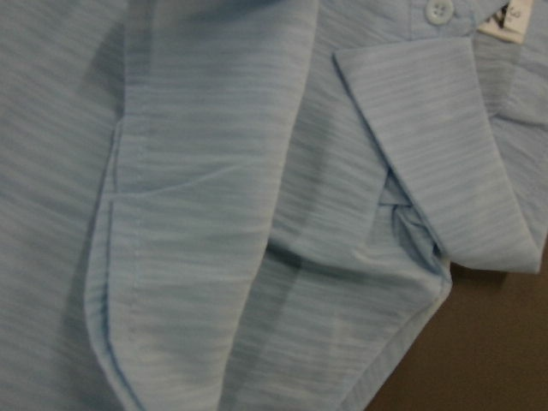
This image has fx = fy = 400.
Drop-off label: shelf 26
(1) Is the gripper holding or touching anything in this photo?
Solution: No gripper fingers are visible, so nothing can be seen being held.
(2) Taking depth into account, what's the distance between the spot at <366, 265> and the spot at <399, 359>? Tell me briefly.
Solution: ~0.04 metres
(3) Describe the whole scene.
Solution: A light blue garment with fine stripes or a slubbed texture fills most of the view, lying in loose folds. A button and part of a white label are near the top right. A plain brown surface shows at the lower right.
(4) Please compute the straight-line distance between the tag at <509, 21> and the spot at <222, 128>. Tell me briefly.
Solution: About 0.15 metres, straight-line.
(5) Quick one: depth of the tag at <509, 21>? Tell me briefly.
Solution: About 0.18 metres from the camera.
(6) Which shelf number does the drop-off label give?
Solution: Shelf 26
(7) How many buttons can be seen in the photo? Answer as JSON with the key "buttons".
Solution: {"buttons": 1}
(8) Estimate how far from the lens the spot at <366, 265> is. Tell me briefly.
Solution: Approximately 0.16 metres.
